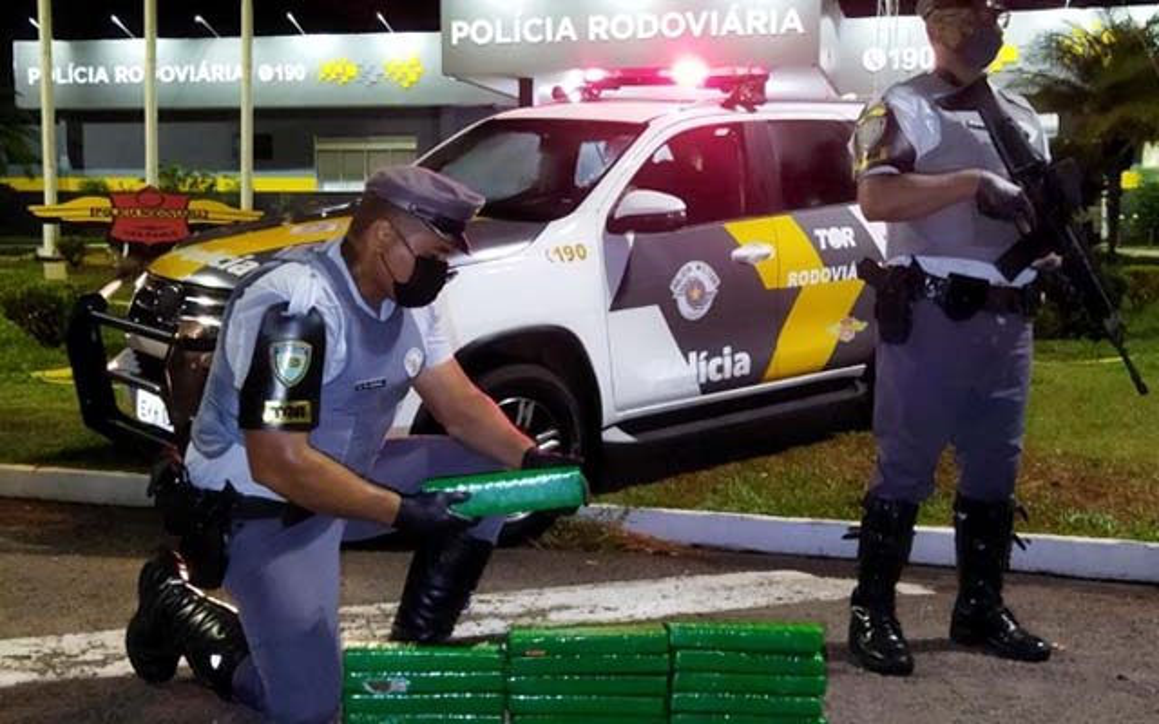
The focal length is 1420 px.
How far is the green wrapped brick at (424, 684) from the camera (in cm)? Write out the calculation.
Edges: (344, 683), (504, 683)
Actual span ≈ 38.6 cm
Span in the image = 504 − 344 = 160 px
Distance = focal length × actual span ÷ span in the image = 1420 × 38.6 ÷ 160 = 342.6 cm
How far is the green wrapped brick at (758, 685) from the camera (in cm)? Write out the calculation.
Edges: (671, 682), (826, 686)
Actual span ≈ 38.1 cm
Span in the image = √((826 − 671)² + (686 − 682)²) = 155 px
Distance = focal length × actual span ÷ span in the image = 1420 × 38.1 ÷ 155 = 349.0 cm
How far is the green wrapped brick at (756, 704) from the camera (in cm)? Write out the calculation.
Edges: (670, 702), (823, 706)
Actual span ≈ 37.6 cm
Span in the image = √((823 − 670)² + (706 − 702)²) = 153 px
Distance = focal length × actual span ÷ span in the image = 1420 × 37.6 ÷ 153 = 349.0 cm
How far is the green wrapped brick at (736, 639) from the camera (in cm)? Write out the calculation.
Edges: (668, 635), (824, 638)
Actual span ≈ 38.6 cm
Span in the image = √((824 − 668)² + (638 − 635)²) = 156 px
Distance = focal length × actual span ÷ span in the image = 1420 × 38.6 ÷ 156 = 351.4 cm
